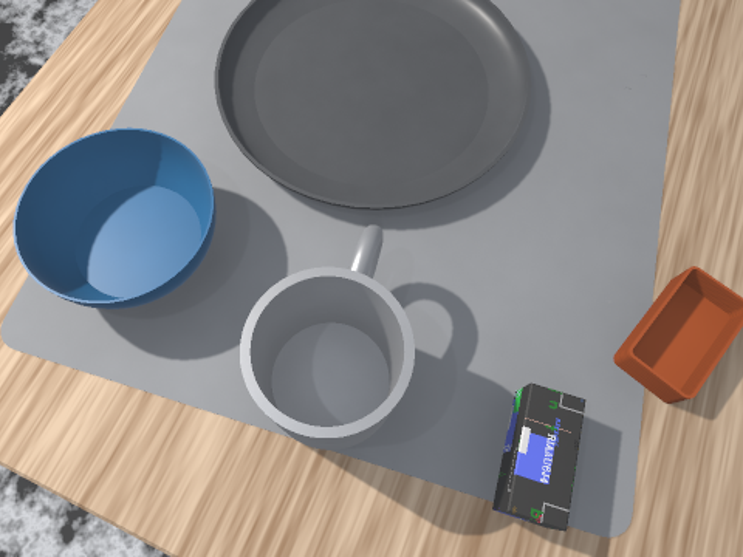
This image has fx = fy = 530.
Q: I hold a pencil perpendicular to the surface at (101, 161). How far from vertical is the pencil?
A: roughly 69°
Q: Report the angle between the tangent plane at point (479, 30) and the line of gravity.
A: roughly 69°
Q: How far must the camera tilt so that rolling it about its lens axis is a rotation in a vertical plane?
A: roughly 68°
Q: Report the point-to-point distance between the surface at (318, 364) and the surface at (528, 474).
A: roughly 11.9 centimetres
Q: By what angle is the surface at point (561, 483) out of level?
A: roughly 0°
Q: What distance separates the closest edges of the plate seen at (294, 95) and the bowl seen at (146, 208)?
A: roughly 3.3 centimetres
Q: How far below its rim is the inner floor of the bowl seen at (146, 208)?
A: roughly 3.7 centimetres
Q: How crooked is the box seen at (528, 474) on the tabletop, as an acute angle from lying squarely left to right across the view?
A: roughly 74°
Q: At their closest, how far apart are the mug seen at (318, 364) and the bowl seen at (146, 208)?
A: roughly 5.3 centimetres
